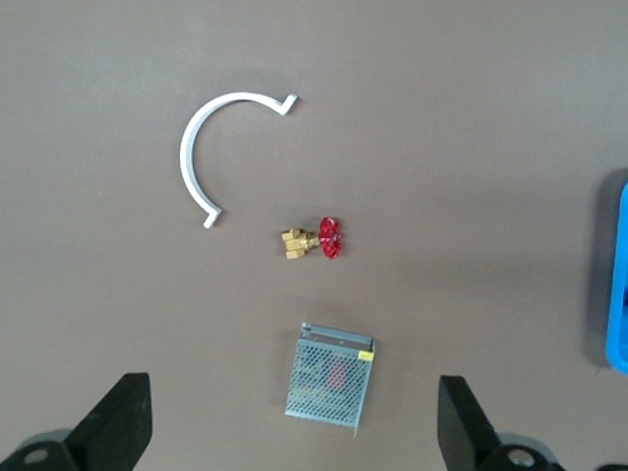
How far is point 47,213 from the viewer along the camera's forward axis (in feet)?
2.181

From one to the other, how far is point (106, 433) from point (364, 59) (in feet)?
1.798

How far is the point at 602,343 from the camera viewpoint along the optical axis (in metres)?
0.641

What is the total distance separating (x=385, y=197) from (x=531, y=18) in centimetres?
27.5

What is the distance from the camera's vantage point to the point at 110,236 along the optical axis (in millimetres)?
665

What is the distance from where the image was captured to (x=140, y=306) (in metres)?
0.683

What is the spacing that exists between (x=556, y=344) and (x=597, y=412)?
0.381ft

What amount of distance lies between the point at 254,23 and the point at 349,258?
0.319m

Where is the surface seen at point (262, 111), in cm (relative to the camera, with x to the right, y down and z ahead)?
(-6.5, -15.7, 61.3)

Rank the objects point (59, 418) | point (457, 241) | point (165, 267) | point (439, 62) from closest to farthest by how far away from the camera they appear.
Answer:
point (439, 62), point (457, 241), point (165, 267), point (59, 418)

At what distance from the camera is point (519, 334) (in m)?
0.647

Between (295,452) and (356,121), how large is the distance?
1.553 feet

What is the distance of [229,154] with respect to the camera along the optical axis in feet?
2.060

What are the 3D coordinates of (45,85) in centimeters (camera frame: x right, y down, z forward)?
(-34.7, -19.5, 62.8)

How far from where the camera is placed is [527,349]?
2.135 feet

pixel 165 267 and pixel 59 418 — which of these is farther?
pixel 59 418

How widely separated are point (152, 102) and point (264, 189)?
181 mm

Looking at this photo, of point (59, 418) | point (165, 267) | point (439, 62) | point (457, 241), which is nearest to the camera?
point (439, 62)

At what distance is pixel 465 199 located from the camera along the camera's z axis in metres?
0.616

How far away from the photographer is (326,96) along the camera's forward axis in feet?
1.976

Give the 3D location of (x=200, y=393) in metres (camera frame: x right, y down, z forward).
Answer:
(-0.161, 0.224, 0.703)

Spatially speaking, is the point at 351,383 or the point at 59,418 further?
the point at 59,418

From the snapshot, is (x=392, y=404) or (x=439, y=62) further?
(x=392, y=404)
